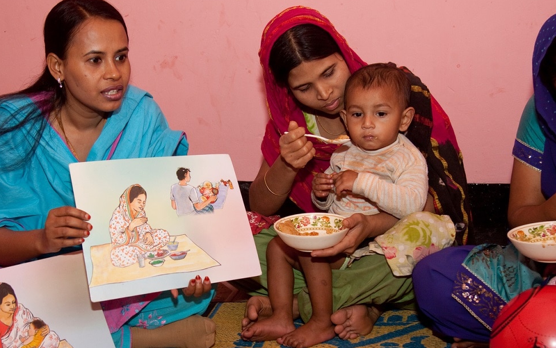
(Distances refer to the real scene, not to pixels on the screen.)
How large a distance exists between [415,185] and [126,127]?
3.35 feet

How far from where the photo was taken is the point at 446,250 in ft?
6.85

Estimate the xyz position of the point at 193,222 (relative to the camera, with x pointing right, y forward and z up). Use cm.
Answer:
(-28, 211, -16)

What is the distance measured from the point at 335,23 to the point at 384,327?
148 cm

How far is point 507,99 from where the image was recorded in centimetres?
310

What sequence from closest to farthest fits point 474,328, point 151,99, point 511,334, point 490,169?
point 511,334, point 474,328, point 151,99, point 490,169

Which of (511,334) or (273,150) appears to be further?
(273,150)

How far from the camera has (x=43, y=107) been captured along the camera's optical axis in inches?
89.0

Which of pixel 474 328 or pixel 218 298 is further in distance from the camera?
pixel 218 298

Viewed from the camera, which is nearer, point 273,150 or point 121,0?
point 273,150

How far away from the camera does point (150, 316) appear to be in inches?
85.9

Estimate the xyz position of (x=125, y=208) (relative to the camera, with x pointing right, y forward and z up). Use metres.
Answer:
(-0.48, 2.03, -0.11)

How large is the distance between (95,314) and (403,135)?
1.22m

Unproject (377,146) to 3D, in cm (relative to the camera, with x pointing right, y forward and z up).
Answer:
(34, 222, 9)

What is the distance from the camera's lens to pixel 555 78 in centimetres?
191

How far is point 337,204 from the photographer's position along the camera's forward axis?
7.82 ft

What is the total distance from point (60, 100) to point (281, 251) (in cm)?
94

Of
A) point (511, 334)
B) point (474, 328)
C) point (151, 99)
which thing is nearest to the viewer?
point (511, 334)

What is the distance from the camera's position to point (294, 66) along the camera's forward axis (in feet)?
7.45

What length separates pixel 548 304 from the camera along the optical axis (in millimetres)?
1693

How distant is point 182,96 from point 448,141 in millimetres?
1527

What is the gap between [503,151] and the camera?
319 centimetres

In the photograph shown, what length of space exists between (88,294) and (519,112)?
215 centimetres
